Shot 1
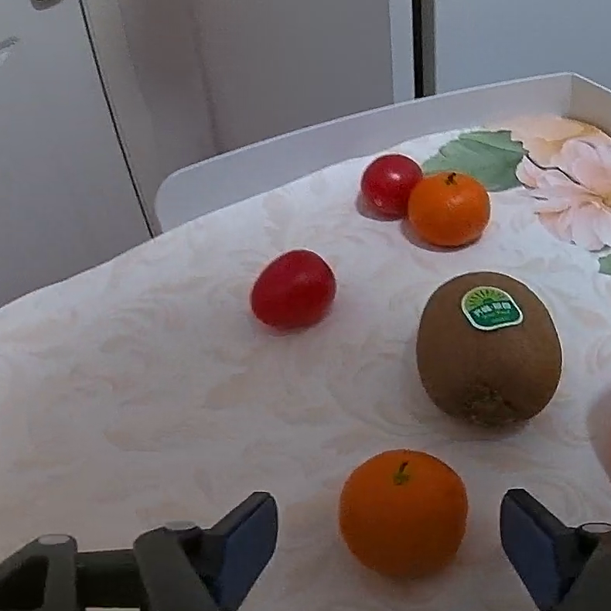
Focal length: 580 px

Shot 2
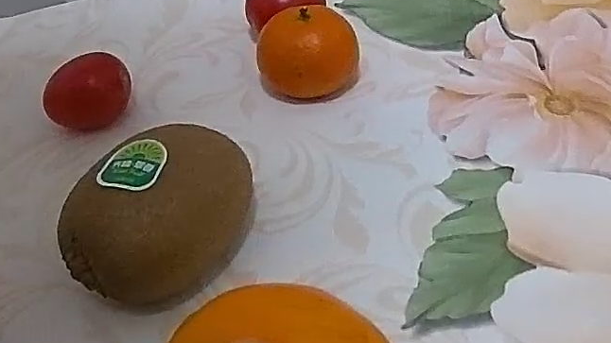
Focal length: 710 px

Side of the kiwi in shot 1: right.
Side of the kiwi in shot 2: left.
